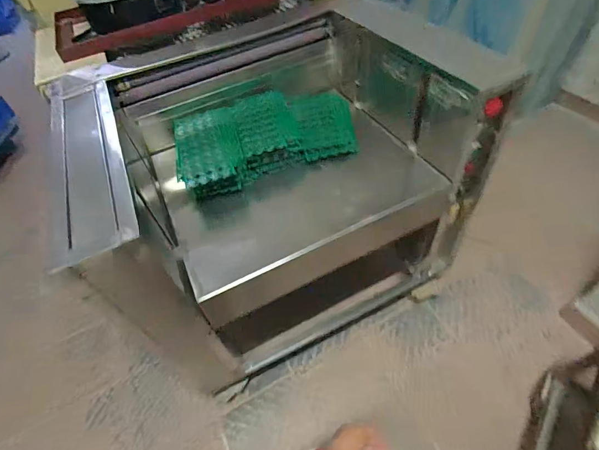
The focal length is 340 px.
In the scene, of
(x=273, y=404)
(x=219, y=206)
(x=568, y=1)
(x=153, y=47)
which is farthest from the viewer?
(x=568, y=1)

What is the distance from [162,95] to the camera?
1039 millimetres

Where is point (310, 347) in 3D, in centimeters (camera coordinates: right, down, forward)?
(4.0, 47.9, 136.7)

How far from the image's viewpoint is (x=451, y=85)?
0.754 metres

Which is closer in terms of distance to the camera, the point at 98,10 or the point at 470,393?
the point at 98,10

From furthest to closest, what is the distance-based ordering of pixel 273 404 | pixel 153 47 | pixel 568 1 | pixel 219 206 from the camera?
pixel 568 1 > pixel 273 404 > pixel 153 47 > pixel 219 206

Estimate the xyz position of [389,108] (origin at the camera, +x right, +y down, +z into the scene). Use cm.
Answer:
(26.9, -35.2, 103.1)

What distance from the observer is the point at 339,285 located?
1390 millimetres

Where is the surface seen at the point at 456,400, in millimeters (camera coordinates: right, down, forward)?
(542, 606, 1228)

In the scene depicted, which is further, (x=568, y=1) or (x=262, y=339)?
(x=568, y=1)

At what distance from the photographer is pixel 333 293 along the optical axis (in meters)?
1.384

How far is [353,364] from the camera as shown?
1.323 meters

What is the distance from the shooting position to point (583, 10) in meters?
1.633

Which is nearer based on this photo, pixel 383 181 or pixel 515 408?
pixel 383 181

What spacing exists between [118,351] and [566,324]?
1764 mm

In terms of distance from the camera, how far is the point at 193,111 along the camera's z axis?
3.444 feet

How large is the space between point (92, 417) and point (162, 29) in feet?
4.478

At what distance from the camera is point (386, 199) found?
1030mm

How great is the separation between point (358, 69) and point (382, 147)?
27.1cm

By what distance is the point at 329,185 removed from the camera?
1.004 metres

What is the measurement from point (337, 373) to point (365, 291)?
32.8cm

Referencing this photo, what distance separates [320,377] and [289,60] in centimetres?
112.1

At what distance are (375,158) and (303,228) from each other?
29.4 cm
